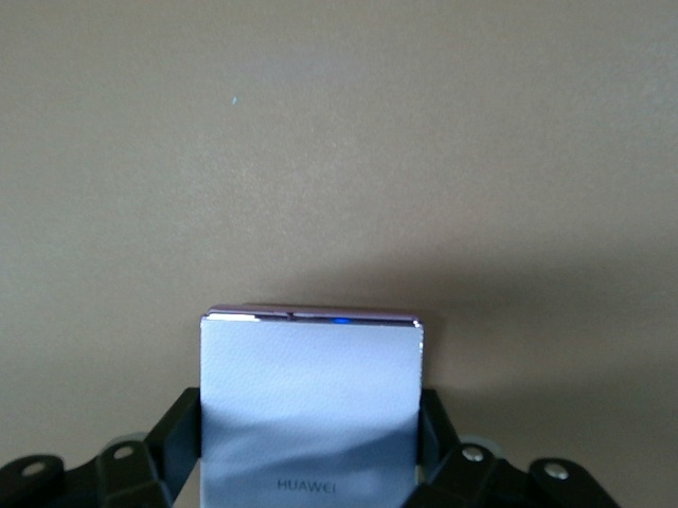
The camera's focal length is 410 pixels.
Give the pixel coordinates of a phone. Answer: [311, 406]
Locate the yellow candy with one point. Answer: not in this picture
